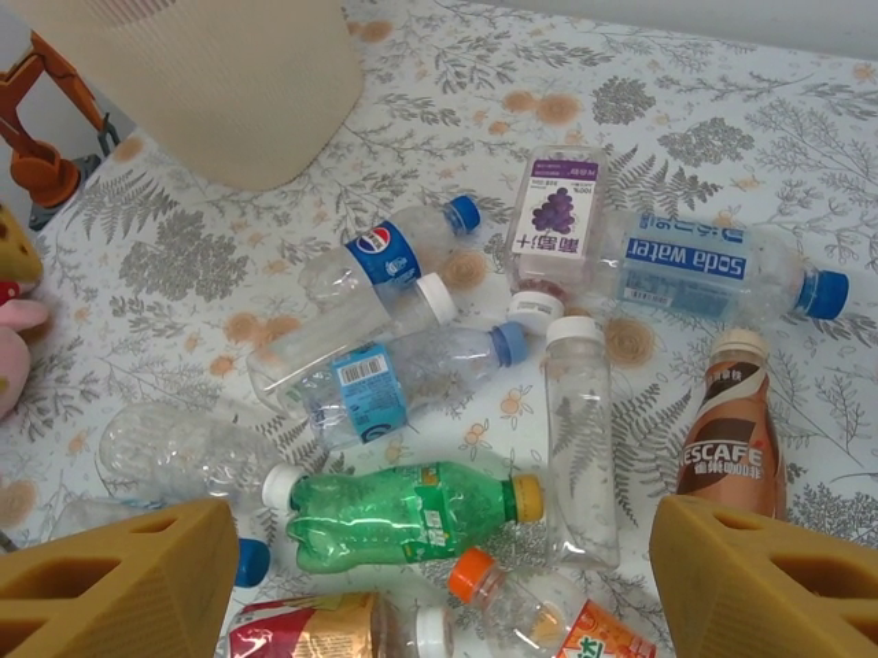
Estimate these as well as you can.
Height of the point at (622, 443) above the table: 0 inches
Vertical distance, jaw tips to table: 12 inches
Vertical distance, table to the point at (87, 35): 8 inches
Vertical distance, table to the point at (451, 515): 2 inches
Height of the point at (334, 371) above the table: 3 inches
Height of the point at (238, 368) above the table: 0 inches
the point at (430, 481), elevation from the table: 2 inches
